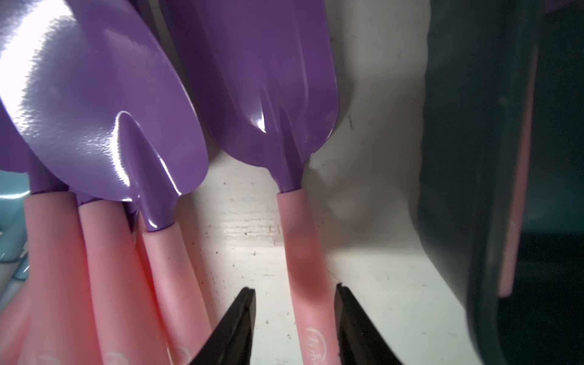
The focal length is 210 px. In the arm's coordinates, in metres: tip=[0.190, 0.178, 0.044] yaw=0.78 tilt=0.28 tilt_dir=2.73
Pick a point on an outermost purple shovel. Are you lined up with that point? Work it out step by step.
Outermost purple shovel: pixel (300, 246)
Going straight down, the gripper lands at: (296, 277)
Error right in the image ~ 0.002 m
Error up in the image ~ 0.015 m
Image right, in the arm's axes = (cos(yaw), sin(yaw)) = (cos(0.78), sin(0.78)) = (0.711, 0.703)
Image up, in the arm's axes = (-sin(yaw), cos(yaw)) = (-0.703, 0.711)
Move = error right * image right + error up * image up = 0.002 * (0.711, 0.703) + 0.015 * (-0.703, 0.711) = (-0.009, 0.012) m
Goal = tip + move = (0.190, 0.178) + (-0.009, 0.012) = (0.181, 0.190) m
Length of the move = sqrt((-0.009)**2 + 0.012**2) = 0.015 m
Lined up (within 0.02 m)? 0.015 < 0.02, so yes
